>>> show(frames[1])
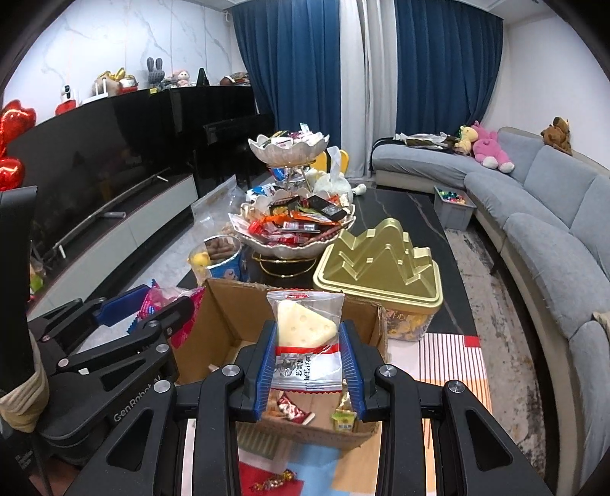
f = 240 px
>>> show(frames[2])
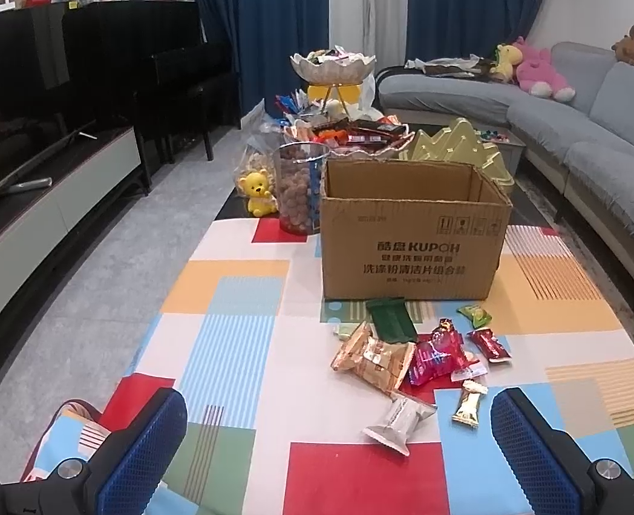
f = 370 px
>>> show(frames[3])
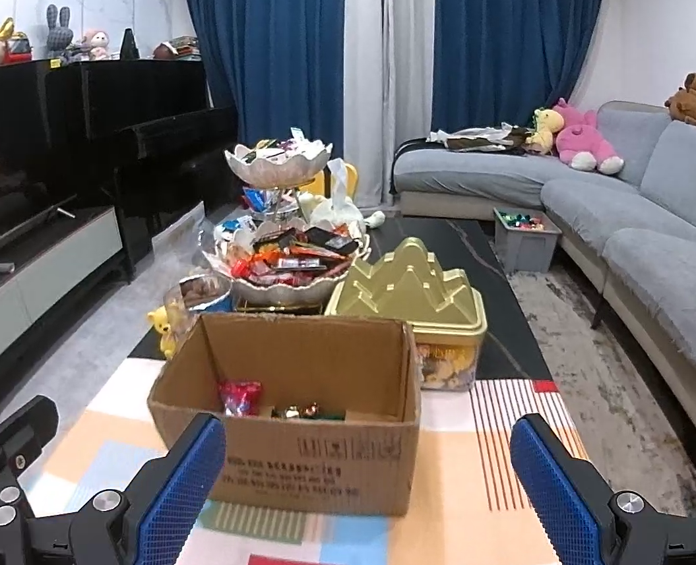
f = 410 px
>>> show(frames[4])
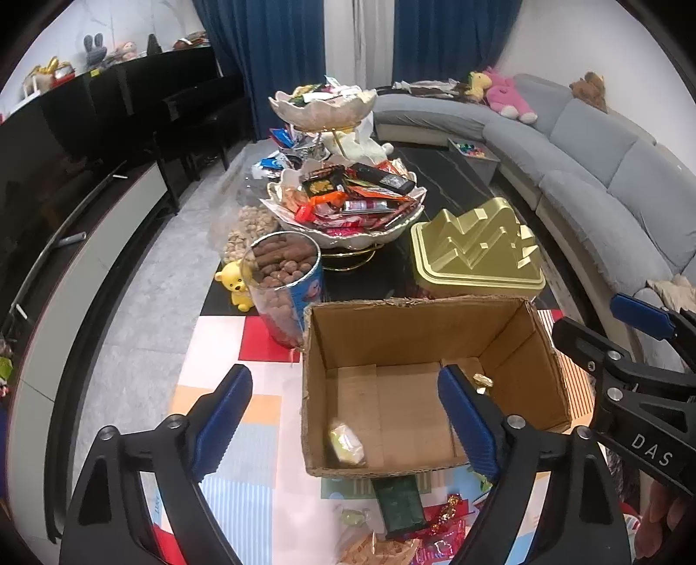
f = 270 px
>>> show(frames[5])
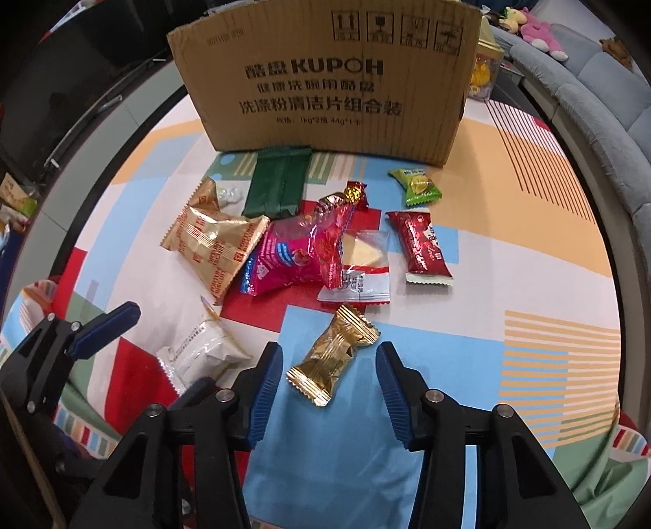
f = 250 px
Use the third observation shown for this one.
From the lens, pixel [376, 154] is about 8 feet away.
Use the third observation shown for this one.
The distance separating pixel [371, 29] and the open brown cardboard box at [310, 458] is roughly 8 feet.
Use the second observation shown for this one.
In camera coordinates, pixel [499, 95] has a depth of 6 feet.
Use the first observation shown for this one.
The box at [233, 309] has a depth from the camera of 1 foot.
